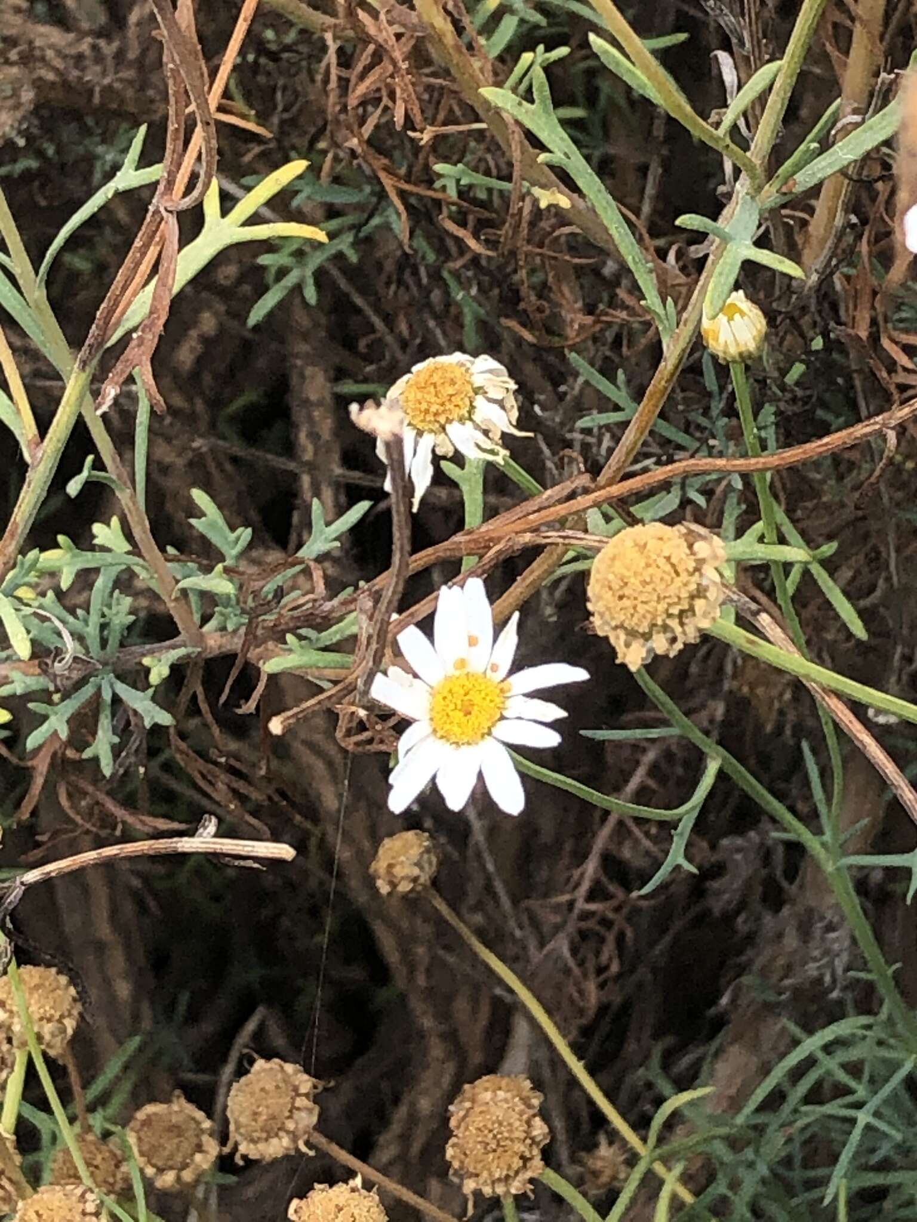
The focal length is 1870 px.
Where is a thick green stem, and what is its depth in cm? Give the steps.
Location: (554, 1039)
Edge pixels: (429, 889), (689, 1203)
Apparent size = √((689 − 429)² + (1203 − 889)²) = 408 px
Real size ≈ 4.6 cm
Distance from the camera = focal length × real size ÷ apparent size = 1870 × 4.6 ÷ 408 = 21.1 cm
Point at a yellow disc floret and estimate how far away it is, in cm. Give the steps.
Location: (655, 589)
Edge pixels: (610, 641), (708, 530)
Apparent size = √((708 − 610)² + (641 − 530)²) = 148 px
Real size ≈ 1.3 cm
Distance from the camera = focal length × real size ÷ apparent size = 1870 × 1.3 ÷ 148 = 16.4 cm
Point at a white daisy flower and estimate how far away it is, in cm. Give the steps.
Location: (466, 704)
Edge pixels: (456, 809), (478, 579)
Apparent size = √((478 − 456)² + (809 − 579)²) = 231 px
Real size ≈ 2.4 cm
Distance from the camera = focal length × real size ÷ apparent size = 1870 × 2.4 ÷ 231 = 19.4 cm
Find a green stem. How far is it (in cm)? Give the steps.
Location: (780, 582)
Edge pixels: (732, 362), (835, 838)
Apparent size = √((835 − 732)² + (838 − 362)²) = 487 px
Real size ≈ 4.9 cm
Distance from the camera = focal length × real size ÷ apparent size = 1870 × 4.9 ÷ 487 = 18.8 cm
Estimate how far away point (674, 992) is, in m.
0.269
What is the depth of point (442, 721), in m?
0.193
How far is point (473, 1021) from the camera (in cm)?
26.0
